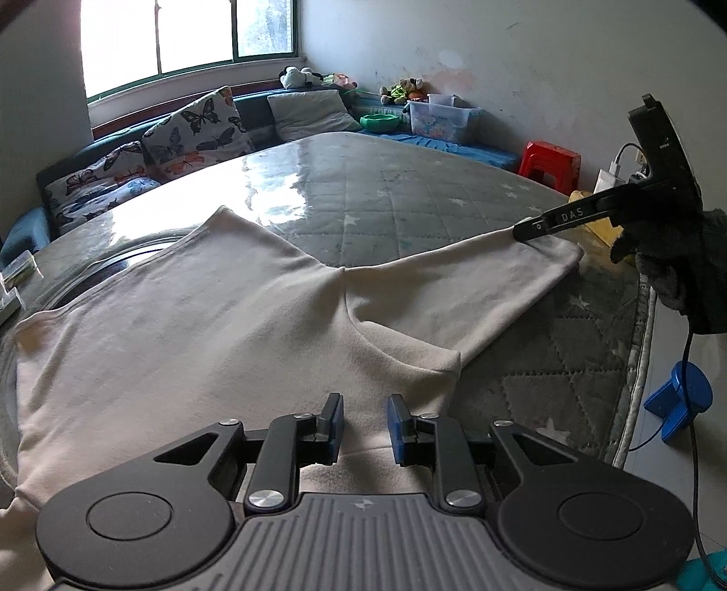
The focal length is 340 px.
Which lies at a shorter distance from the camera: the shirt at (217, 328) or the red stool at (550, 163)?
the shirt
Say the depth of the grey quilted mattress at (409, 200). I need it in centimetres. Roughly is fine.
39cm
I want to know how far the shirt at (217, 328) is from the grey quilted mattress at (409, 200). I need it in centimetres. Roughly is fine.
27cm
